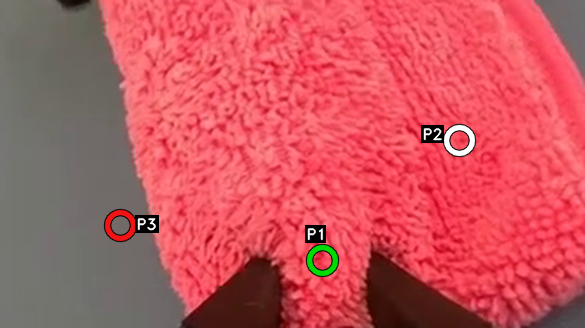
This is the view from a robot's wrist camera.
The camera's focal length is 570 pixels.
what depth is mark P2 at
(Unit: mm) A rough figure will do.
It's 136 mm away.

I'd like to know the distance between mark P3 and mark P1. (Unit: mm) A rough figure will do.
I get 92 mm.

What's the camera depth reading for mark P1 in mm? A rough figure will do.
Depth: 100 mm.

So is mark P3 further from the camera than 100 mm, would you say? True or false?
True

